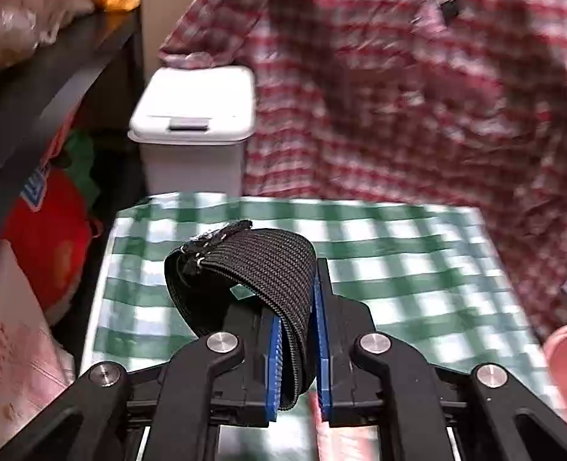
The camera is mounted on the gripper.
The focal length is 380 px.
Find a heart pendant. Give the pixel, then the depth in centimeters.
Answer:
I can't spot any heart pendant.
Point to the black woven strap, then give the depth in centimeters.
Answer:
(x=244, y=272), 10 cm
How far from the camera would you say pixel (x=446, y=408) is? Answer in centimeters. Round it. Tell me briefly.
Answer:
Along the camera's viewing axis, pixel (x=446, y=408) is 7 cm out.
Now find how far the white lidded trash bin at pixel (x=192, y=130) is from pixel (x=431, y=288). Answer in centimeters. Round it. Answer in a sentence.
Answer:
Measured in 3D, the distance from pixel (x=431, y=288) to the white lidded trash bin at pixel (x=192, y=130) is 39 cm.
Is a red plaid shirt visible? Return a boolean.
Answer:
True
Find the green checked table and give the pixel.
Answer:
(x=398, y=266)
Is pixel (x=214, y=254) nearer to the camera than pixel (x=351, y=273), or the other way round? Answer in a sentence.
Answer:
Looking at pixel (x=351, y=273) and pixel (x=214, y=254), what sits nearer the lens is pixel (x=214, y=254).
